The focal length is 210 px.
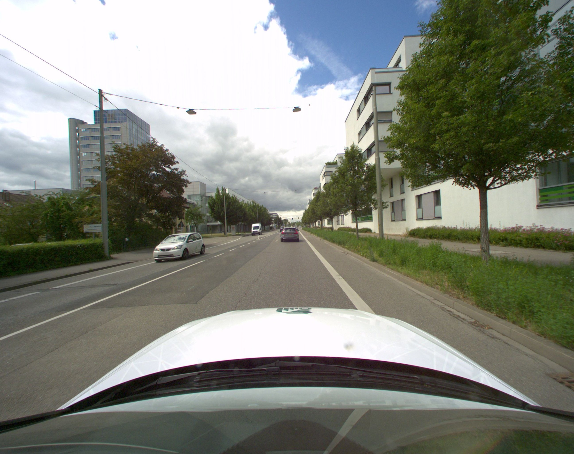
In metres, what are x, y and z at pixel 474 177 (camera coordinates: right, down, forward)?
(4.57, -1.17, 5.34)

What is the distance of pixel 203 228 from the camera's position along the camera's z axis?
7913cm

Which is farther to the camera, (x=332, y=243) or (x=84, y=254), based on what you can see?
(x=332, y=243)

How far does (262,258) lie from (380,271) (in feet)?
17.8

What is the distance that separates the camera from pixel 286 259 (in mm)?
9715

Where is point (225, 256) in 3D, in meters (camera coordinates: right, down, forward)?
(-3.61, 1.68, 11.91)

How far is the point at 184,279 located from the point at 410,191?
71.3 feet

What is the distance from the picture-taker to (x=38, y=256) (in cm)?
964

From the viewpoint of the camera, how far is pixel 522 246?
966cm

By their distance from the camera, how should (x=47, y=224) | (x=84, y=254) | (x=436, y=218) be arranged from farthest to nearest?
1. (x=47, y=224)
2. (x=436, y=218)
3. (x=84, y=254)

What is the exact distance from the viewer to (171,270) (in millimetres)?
8373

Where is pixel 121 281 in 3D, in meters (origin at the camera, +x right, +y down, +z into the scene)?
(-5.49, 1.79, 6.96)

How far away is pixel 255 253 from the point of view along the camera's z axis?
12.7 m

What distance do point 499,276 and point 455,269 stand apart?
0.83 metres

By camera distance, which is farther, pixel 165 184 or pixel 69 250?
pixel 165 184

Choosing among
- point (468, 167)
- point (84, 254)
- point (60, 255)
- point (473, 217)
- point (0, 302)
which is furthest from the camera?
point (473, 217)

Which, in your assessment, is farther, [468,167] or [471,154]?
[471,154]

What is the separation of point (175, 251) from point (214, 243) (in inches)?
563

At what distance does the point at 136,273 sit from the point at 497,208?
18.4 metres

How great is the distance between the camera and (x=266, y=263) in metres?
8.80

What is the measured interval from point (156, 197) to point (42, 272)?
11.1m

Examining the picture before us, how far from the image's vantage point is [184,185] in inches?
854

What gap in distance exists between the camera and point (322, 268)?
25.1ft
